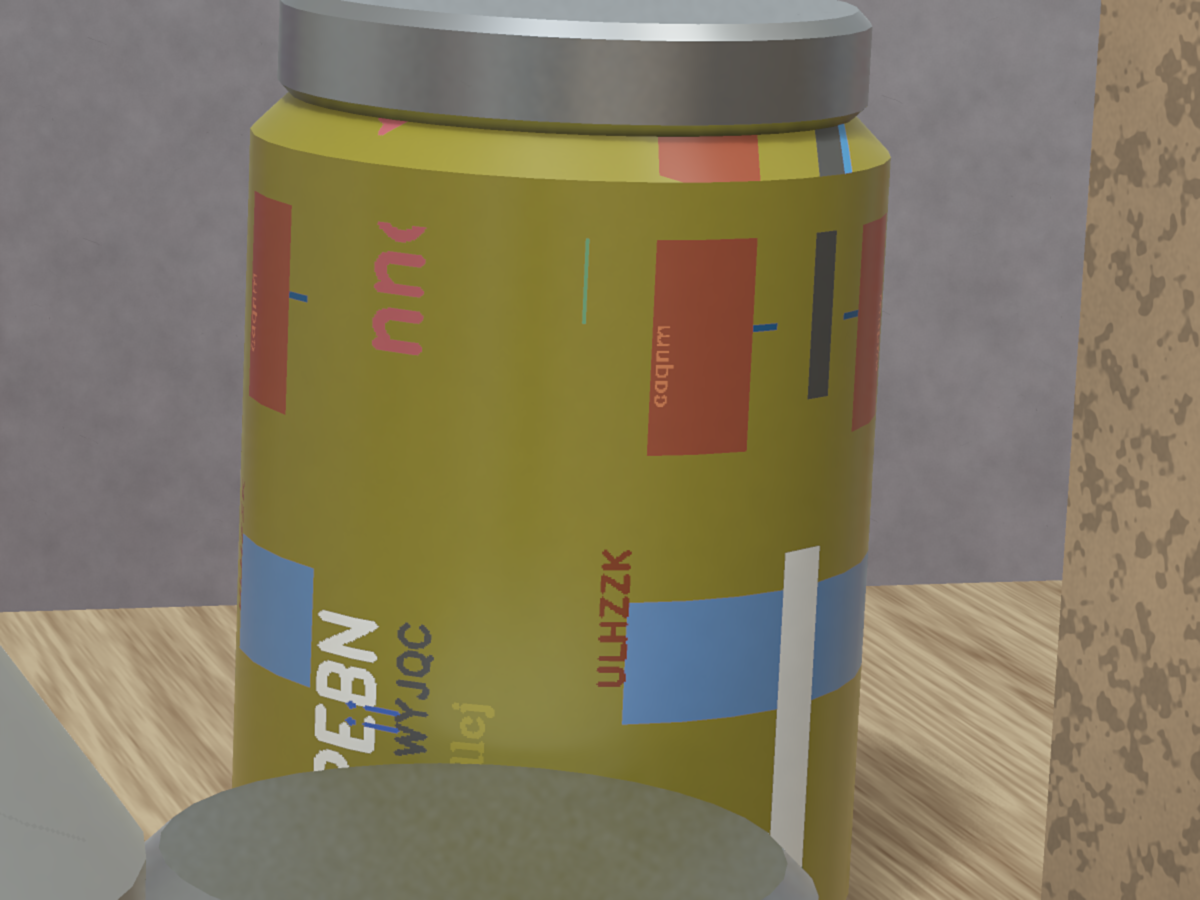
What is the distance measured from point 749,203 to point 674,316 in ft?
0.059

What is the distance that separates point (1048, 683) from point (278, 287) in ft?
0.767

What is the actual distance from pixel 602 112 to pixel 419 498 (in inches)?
2.23

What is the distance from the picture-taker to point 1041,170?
3.618 m

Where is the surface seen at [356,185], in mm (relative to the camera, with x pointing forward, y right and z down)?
(541, -32, -35)

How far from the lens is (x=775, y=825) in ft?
1.841

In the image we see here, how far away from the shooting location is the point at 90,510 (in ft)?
12.887

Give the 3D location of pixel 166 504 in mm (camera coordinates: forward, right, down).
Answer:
(3905, -412, 52)

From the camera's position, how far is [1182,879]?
48.0 cm

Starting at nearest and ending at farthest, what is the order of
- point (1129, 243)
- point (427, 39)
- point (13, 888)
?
point (13, 888), point (1129, 243), point (427, 39)

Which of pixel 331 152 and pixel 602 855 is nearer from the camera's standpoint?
pixel 602 855

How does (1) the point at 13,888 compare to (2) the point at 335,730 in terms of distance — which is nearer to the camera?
(1) the point at 13,888

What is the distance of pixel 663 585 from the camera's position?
0.543 metres

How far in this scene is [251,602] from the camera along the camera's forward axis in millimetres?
570

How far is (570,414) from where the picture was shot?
1.760 ft

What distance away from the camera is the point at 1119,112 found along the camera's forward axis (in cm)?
48.2

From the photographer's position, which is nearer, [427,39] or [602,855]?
[602,855]

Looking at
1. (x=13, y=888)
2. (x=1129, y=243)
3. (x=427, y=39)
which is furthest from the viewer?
(x=427, y=39)

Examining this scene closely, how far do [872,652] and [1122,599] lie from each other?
0.274m

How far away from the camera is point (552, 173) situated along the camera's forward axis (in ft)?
1.742

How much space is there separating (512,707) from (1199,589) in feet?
0.356

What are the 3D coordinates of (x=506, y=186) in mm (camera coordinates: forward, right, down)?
(531, -12, -34)

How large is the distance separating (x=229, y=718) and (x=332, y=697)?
142 millimetres
